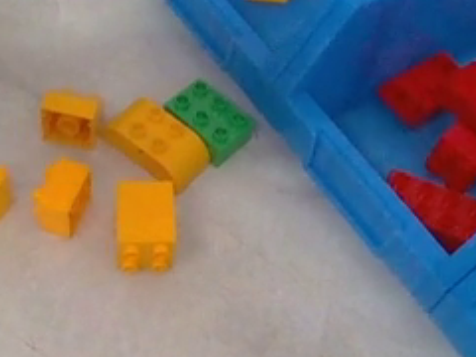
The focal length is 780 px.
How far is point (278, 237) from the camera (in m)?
0.46
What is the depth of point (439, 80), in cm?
51.1
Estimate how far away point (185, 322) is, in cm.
42.5
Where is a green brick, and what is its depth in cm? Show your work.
Pixel: (199, 106)
Opposite edges: (187, 88), (239, 149)
Size in the image = sqrt((239 - 187)**2 + (149 - 88)**2) = 80 px
Physical size ~ 5.2 cm
Distance = focal length * physical size / size in the image = 780 * 5.2 / 80 = 50.7 cm
